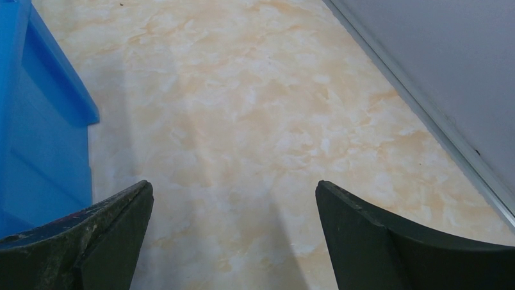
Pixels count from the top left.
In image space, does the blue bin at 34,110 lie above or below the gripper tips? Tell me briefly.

The blue bin at 34,110 appears above the gripper tips in the picture.

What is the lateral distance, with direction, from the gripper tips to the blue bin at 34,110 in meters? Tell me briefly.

Should be 0.116 metres to the left.

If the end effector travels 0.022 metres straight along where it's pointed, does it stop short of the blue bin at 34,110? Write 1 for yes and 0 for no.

1

